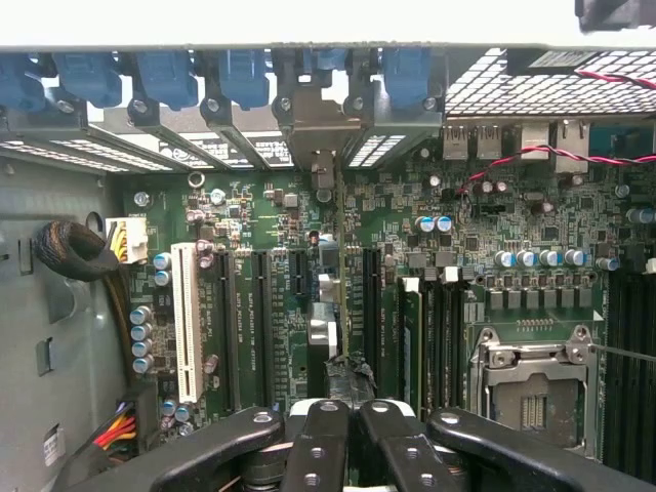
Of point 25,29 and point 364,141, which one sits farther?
point 364,141

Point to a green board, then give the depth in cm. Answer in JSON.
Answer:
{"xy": [256, 220], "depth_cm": 22.4}

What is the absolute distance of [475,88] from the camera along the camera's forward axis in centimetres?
14.9

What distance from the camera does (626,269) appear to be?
0.739ft

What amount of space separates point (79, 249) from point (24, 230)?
22 millimetres

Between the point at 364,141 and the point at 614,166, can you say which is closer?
the point at 364,141

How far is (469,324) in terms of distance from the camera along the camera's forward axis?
232 mm

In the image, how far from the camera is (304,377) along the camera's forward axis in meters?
0.23

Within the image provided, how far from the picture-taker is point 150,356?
226mm

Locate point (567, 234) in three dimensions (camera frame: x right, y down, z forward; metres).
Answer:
(0.138, -0.009, 0.230)

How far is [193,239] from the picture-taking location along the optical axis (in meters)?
0.22

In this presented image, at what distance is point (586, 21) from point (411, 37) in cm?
3.3

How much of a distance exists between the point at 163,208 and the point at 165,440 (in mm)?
133

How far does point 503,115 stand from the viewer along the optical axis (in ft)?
0.62

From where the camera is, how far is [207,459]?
84 millimetres

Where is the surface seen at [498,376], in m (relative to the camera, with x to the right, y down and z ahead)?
(0.098, 0.072, 0.229)

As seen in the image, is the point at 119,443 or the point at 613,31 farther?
the point at 119,443

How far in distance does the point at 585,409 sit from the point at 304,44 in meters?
0.26
